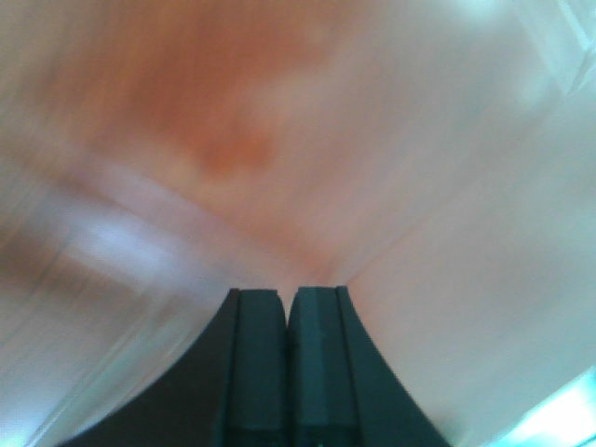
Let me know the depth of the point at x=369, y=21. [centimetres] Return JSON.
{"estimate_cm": 16.1}

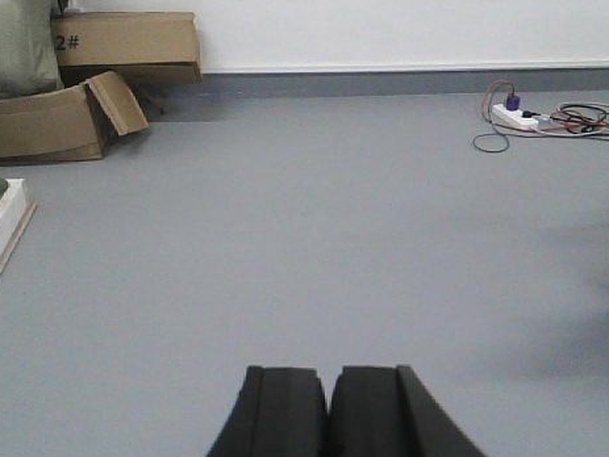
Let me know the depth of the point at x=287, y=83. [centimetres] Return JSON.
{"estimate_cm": 275.9}

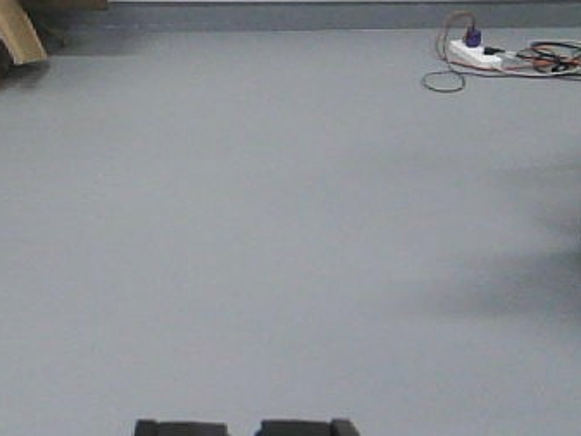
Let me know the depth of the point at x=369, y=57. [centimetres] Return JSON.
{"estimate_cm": 292.5}

